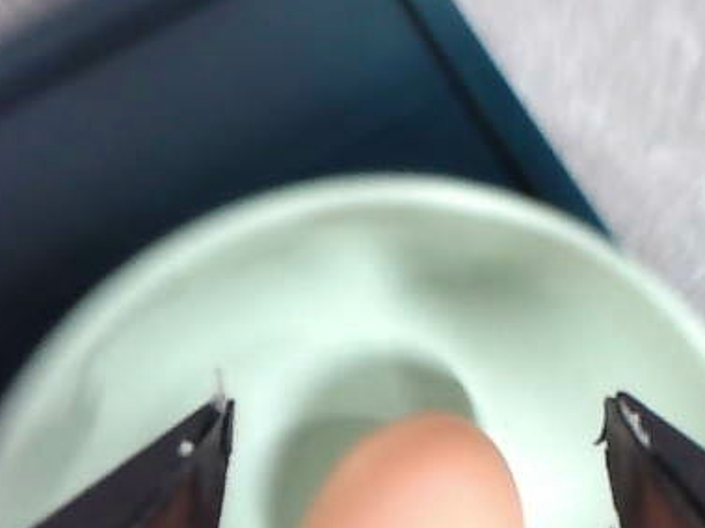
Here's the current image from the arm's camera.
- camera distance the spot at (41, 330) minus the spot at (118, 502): 96 mm
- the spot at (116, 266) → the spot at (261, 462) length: 55 mm
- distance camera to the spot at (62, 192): 198 mm
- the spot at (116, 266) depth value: 197 mm
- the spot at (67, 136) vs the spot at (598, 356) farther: The spot at (67, 136)
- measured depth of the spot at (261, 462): 193 mm
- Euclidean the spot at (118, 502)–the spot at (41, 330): 105 mm
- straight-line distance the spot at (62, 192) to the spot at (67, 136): 13 mm
